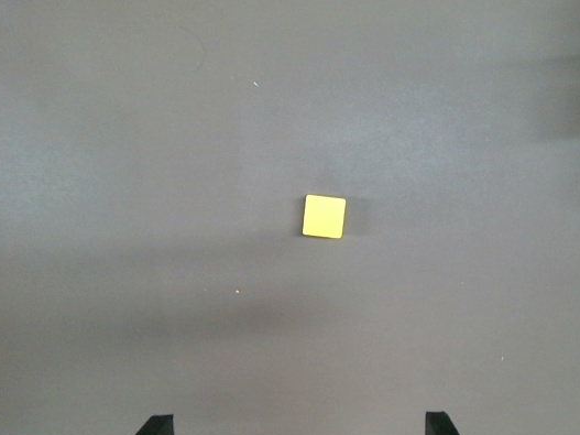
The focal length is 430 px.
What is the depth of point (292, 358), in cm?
61.3
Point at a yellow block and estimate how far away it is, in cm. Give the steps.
Location: (324, 211)
Endpoints: (322, 236), (326, 196)
Apparent span = √((326 - 322)² + (236 - 196)²) = 40 px
True span ≈ 4.9 cm
Depth = focal length · true span / apparent span = 430 · 4.9 / 40 = 52.7 cm
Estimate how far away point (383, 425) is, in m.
0.633
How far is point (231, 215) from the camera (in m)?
0.576
